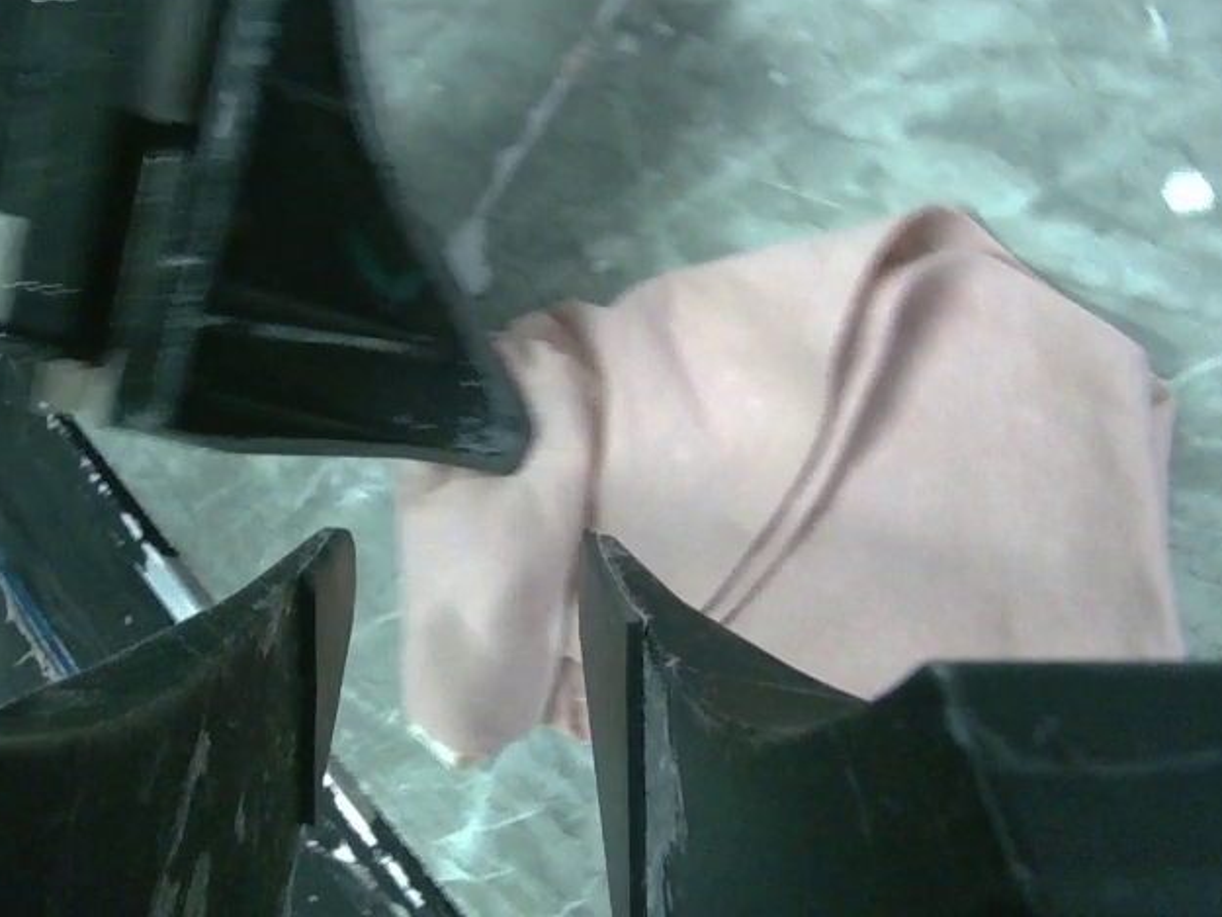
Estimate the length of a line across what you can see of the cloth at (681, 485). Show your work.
Actual span ≈ 15.7 cm
Opposite edges: (400, 526), (1172, 415)
Span in the image = √((1172 - 400)² + (526 - 415)²) = 780 px
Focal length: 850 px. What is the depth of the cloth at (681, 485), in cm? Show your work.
Distance = focal length × actual span / span in the image = 850 × 15.7 / 780 = 17.1 cm
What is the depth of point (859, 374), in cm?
16.1
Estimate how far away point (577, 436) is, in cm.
18.9
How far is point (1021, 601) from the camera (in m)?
0.155
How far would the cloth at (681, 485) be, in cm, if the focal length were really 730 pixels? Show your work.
Distance = focal length × actual span / span in the image = 730 × 15.7 / 780 = 14.7 cm
